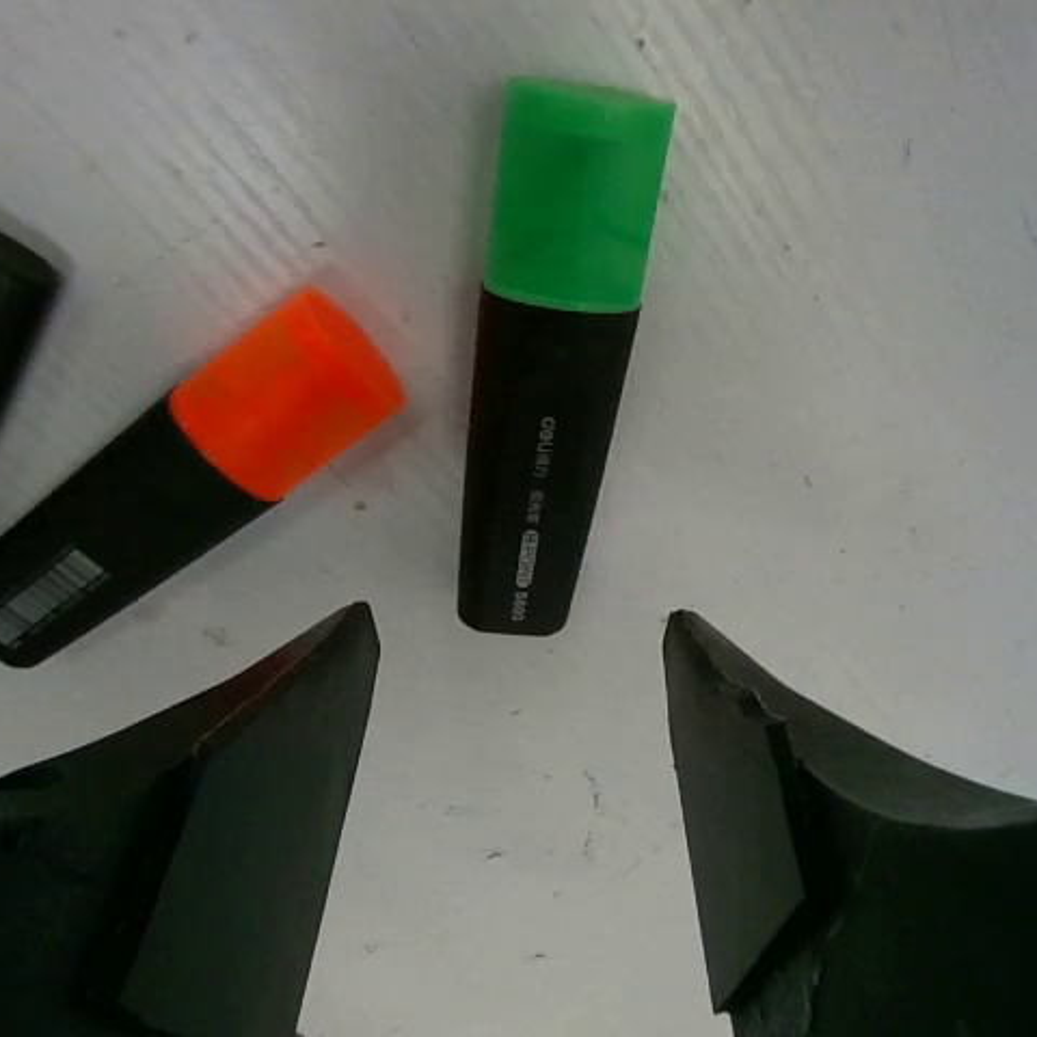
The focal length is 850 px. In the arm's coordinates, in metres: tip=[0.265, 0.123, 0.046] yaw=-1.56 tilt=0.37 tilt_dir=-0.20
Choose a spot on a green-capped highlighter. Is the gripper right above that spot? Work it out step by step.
Green-capped highlighter: pixel (554, 357)
Going straight down, the gripper lands at: (513, 562)
Offset right in the image ≈ 0.007 m
Offset up in the image ≈ 0.043 m
Image right, in the arm's axes = (cos(yaw), sin(yaw)) = (cos(-1.56), sin(-1.56)) = (0.011, -1.000)
Image up, in the arm's axes = (-sin(yaw), cos(yaw)) = (1.000, 0.011)
Move = offset right × image right + offset up × image up = 0.007 × (0.011, -1.000) + 0.043 × (1.000, 0.011) = (0.043, -0.007) m
Goal = tip + move = (0.265, 0.123) + (0.043, -0.007) = (0.308, 0.116) m
Distance to move = √(0.043² + (-0.007)²) = 0.044 m
Lined up (within 0.02 m)? 0.044 ≥ 0.02, so no
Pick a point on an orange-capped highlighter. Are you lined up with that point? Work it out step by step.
Orange-capped highlighter: pixel (186, 476)
Going straight down, the gripper lands at: (513, 562)
Offset right in the image ≈ -0.058 m
Offset up in the image ≈ 0.023 m
Image right, in the arm's axes = (cos(yaw), sin(yaw)) = (cos(-1.56), sin(-1.56)) = (0.011, -1.000)
Image up, in the arm's axes = (-sin(yaw), cos(yaw)) = (1.000, 0.011)
Move = offset right × image right + offset up × image up = -0.058 × (0.011, -1.000) + 0.023 × (1.000, 0.011) = (0.022, 0.058) m
Goal = tip + move = (0.265, 0.123) + (0.022, 0.058) = (0.287, 0.181) m
Distance to move = √(0.022² + 0.058²) = 0.062 m
Lined up (within 0.02 m)? 0.062 ≥ 0.02, so no
